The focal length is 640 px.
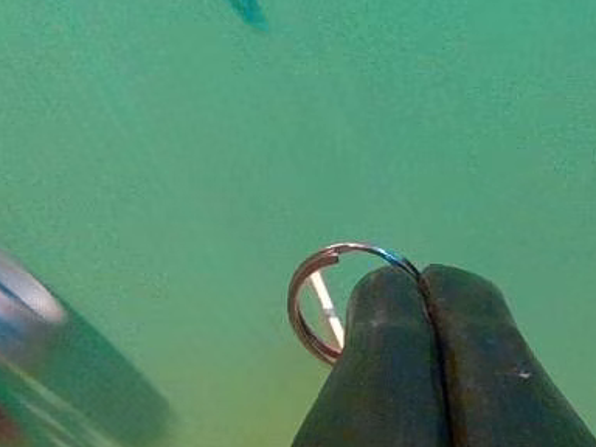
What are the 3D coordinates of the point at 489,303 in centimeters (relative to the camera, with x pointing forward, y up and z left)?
(7.8, -1.0, -2.4)

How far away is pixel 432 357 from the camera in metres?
0.069

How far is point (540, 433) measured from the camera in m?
0.058

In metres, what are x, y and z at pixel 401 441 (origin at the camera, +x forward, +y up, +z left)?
(0.059, -0.021, -0.010)

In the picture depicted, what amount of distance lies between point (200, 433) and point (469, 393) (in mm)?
116

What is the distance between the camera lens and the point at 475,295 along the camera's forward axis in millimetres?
81

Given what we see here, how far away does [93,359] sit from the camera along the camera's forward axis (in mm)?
153

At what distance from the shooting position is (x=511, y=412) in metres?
0.060

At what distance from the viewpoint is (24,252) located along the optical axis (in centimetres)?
13.9

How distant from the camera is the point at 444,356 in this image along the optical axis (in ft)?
0.228

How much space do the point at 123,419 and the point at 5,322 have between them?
0.125 feet

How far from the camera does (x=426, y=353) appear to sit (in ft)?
0.228

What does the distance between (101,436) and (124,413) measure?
1.0 centimetres

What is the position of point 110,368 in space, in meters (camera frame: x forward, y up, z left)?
(0.154, -0.034, 0.044)

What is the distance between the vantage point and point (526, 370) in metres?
0.065
